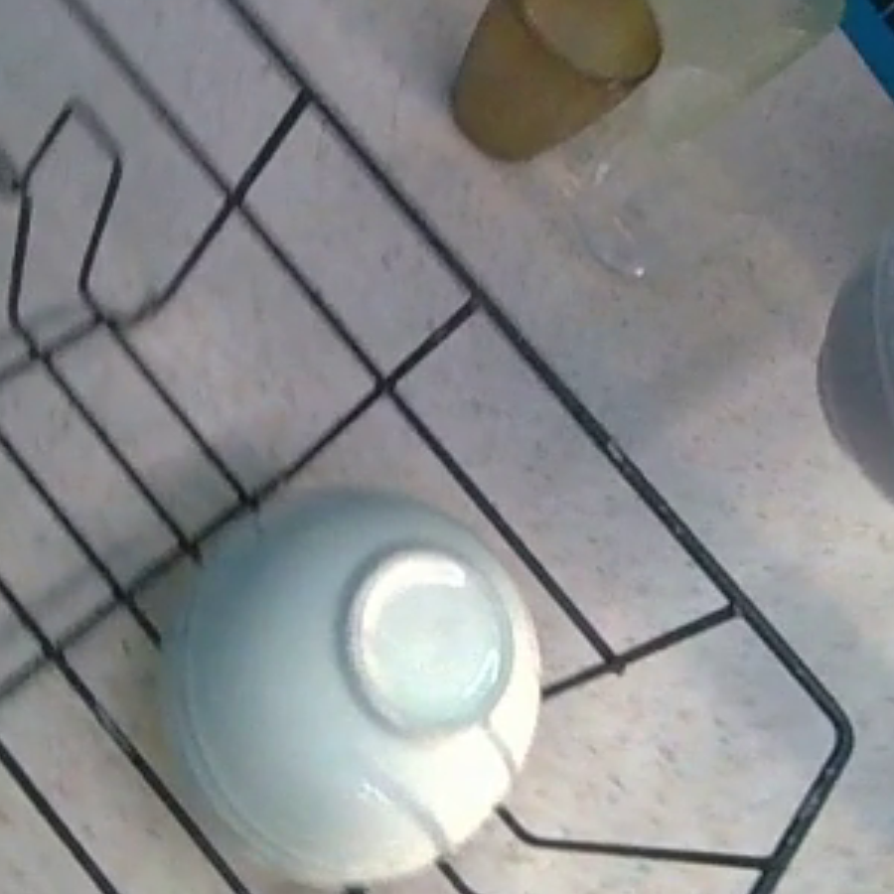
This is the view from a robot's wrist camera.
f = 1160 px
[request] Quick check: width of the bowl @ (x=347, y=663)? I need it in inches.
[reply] 4.1 inches
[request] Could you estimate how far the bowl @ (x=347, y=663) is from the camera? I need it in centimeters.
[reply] 29.6 centimeters
